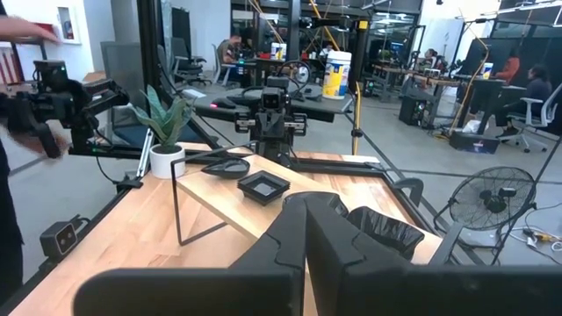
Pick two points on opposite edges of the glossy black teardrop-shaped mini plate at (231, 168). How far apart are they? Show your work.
Physical size: about 8.0 cm
Edges: (204, 168), (248, 168)
Apparent size = 248 - 204 = 44 px
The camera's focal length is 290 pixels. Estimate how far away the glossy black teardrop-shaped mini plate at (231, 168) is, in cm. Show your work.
Depth = focal length * physical size / apparent size = 290 * 8.0 / 44 = 52.7 cm
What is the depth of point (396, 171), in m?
2.977
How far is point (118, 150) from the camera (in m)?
0.899
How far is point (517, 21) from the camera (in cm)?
370.7
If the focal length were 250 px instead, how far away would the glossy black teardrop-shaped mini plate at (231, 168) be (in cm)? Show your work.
Depth = focal length * physical size / apparent size = 250 * 8.0 / 44 = 45.5 cm
